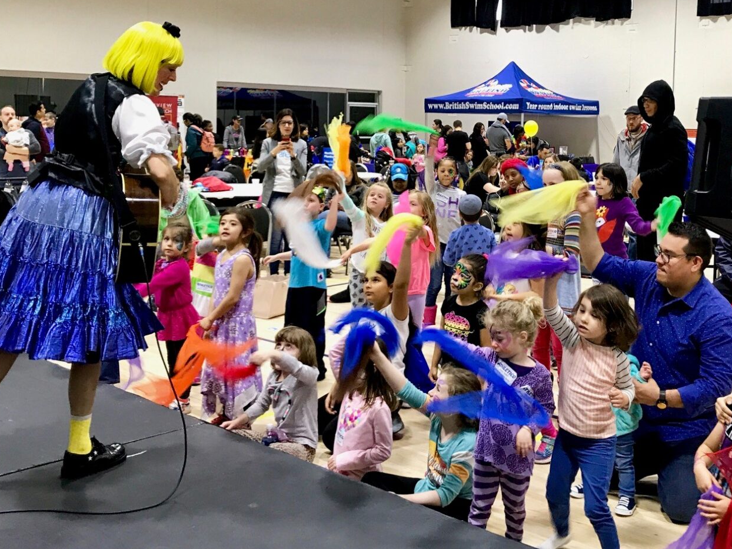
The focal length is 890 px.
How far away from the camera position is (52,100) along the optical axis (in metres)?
14.7

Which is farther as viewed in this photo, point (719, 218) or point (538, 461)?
point (538, 461)

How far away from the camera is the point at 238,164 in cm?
1277

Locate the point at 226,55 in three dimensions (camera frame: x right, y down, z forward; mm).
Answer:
(-2554, -4016, 16288)

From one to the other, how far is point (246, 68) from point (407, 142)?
5.59 meters

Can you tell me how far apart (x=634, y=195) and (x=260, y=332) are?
2.75 meters

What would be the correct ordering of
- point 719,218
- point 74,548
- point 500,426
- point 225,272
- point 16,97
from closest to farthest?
point 719,218 < point 74,548 < point 500,426 < point 225,272 < point 16,97

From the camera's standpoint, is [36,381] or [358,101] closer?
[36,381]

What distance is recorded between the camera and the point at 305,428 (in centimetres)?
359

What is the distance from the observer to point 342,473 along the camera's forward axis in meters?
3.19

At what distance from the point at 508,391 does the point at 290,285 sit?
2121mm

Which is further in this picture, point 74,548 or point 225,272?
point 225,272

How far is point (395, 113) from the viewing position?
18964 millimetres

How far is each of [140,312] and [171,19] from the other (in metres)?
13.9

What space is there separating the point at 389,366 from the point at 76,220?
3.50 ft

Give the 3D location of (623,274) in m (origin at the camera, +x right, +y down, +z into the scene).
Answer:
(1.04, 0.00, 3.54)

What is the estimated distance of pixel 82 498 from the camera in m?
2.60

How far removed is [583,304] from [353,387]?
0.87 m

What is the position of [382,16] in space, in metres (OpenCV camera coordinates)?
(0.34, -5.34, 18.28)

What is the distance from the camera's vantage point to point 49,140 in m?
12.6

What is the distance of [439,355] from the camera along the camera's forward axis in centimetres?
411

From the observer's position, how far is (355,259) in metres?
4.41

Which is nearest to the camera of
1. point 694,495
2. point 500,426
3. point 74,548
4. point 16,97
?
point 74,548
